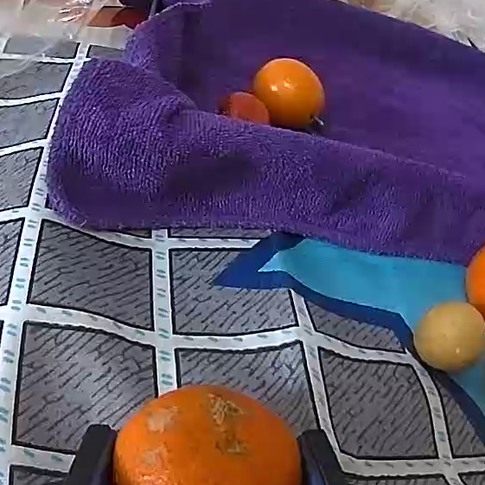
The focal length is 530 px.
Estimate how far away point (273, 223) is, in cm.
18.2
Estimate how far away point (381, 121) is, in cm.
26.1
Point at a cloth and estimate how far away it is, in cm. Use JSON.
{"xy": [437, 181], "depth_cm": 17.3}
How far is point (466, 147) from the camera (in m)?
0.270
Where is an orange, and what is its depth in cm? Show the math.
Pixel: (206, 466)
Opposite edges: (113, 478), (300, 478)
Apparent span = 300 - 113 = 187 px
Physical span ≈ 3.7 cm
Depth = focal length * physical span / apparent span = 530 * 3.7 / 187 = 10.5 cm
